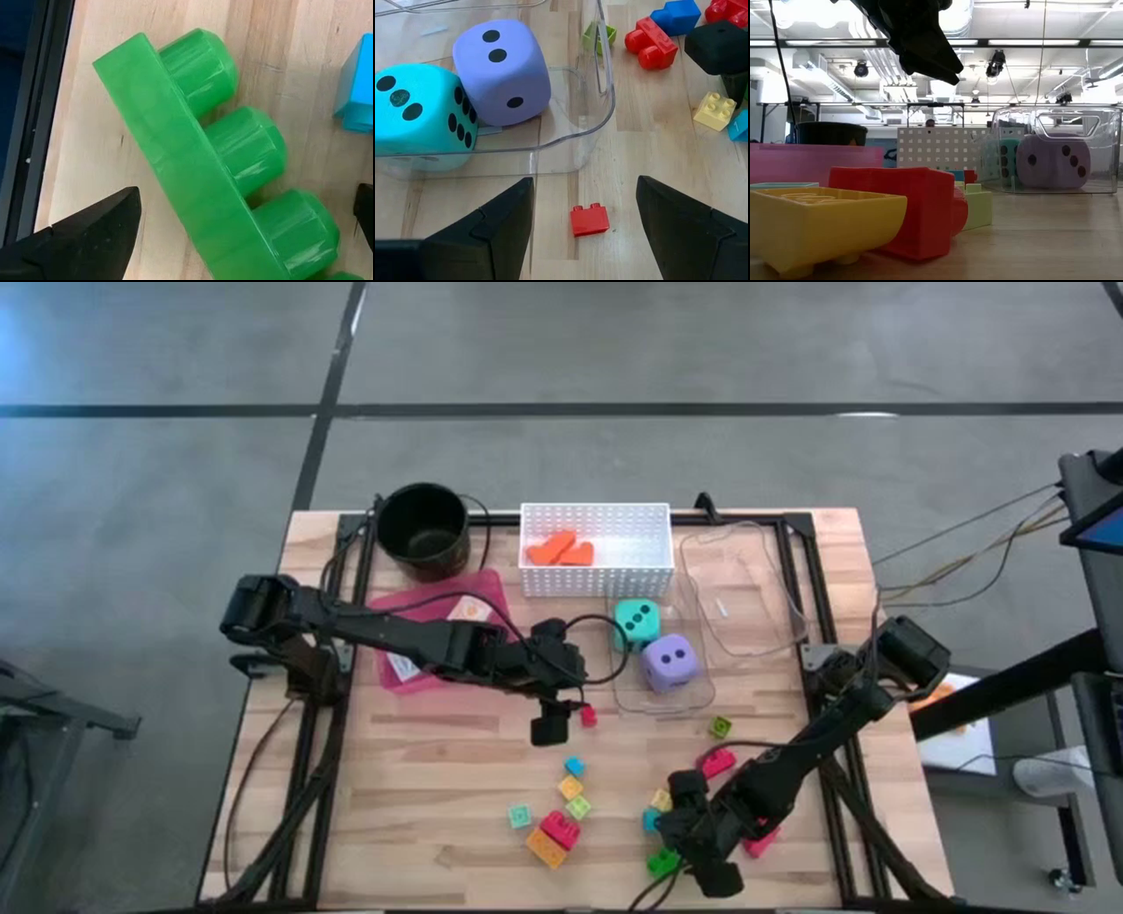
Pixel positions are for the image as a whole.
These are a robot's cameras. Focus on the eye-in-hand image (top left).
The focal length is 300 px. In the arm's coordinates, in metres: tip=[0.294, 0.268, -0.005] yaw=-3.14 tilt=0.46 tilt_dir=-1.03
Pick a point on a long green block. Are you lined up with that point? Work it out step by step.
Long green block: at (230, 199)
Going straight down, the gripper lands at: (258, 202)
Error right in the image ≈ -0.003 m
Error up in the image ≈ 0.005 m
Image right, in the arm's axes = (cos(yaw), sin(yaw)) = (cos(-3.14), sin(-3.14)) = (-1.000, -0.002)
Image up, in the arm's axes = (-sin(yaw), cos(yaw)) = (0.002, -1.000)
Move = error right * image right + error up * image up = -0.003 * (-1.000, -0.002) + 0.005 * (0.002, -1.000) = (0.003, -0.005) m
New position = tip + move = (0.294, 0.268) + (0.003, -0.005) = (0.297, 0.263) m
Length of the move = sqrt(0.003^2 + (-0.005)^2) = 0.006 m
Lined up (within 0.02 m)? 0.006 < 0.02, so yes
